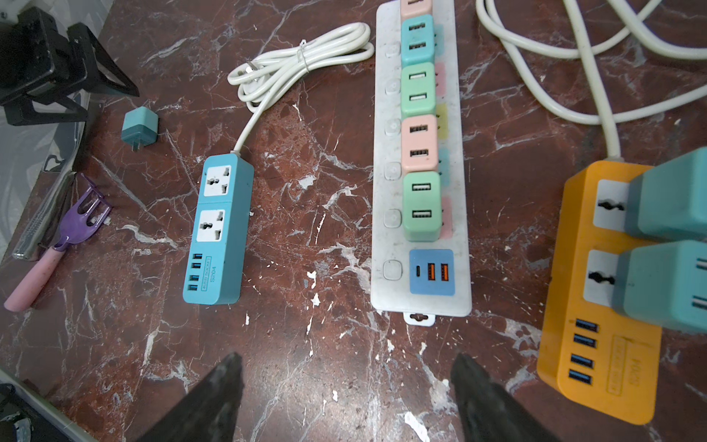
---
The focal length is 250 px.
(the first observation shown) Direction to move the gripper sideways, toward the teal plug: left.
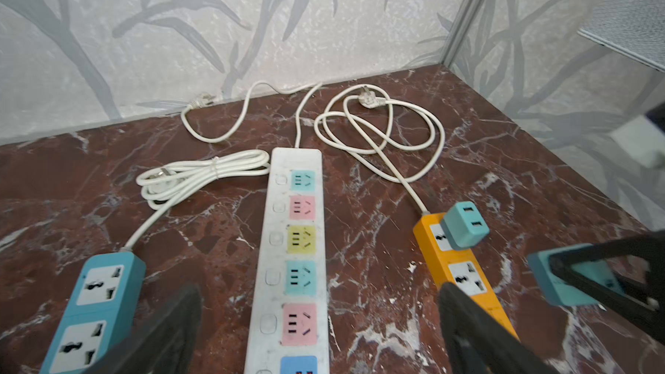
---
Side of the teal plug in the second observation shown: right.
